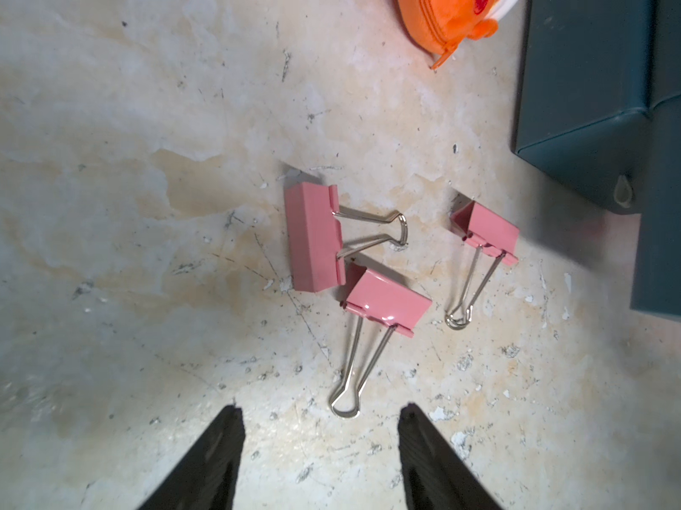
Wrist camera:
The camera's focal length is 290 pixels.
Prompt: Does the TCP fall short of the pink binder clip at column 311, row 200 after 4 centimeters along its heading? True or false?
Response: true

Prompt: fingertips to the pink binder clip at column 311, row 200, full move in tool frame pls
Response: left by 0.8 centimeters, then up by 4.7 centimeters, then forward by 7.5 centimeters

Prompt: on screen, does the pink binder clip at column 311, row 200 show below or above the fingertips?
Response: above

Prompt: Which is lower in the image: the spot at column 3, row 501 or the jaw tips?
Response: the spot at column 3, row 501

